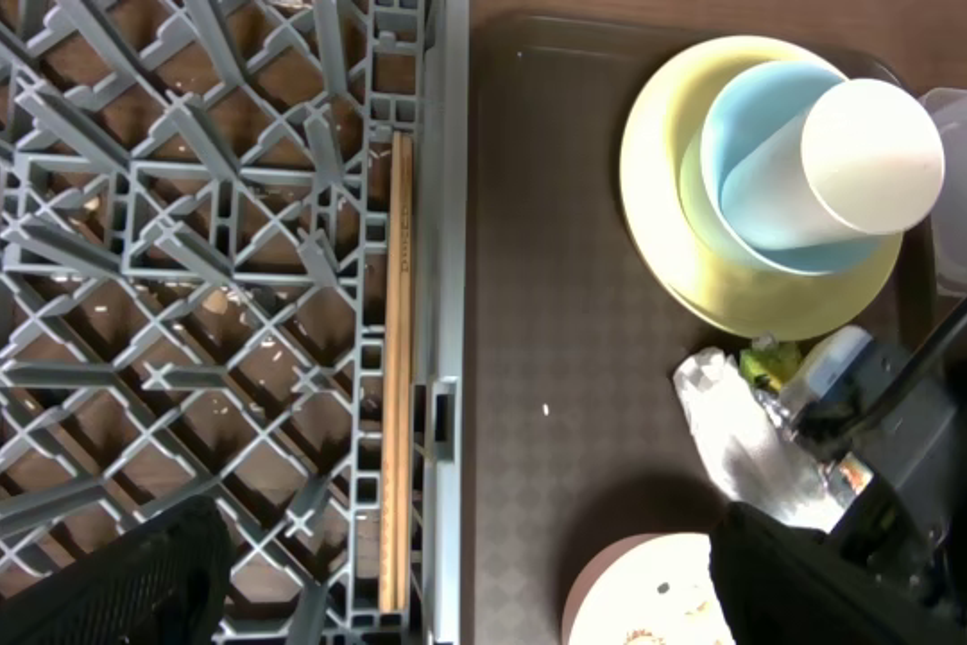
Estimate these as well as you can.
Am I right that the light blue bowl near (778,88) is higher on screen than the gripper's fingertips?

Yes.

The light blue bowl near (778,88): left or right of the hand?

Right.

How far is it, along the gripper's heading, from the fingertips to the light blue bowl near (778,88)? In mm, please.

Approximately 271 mm.

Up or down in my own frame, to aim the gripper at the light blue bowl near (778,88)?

Up.

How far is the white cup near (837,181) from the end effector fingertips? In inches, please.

Approximately 10.2 in.

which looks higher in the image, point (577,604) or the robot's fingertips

The robot's fingertips.

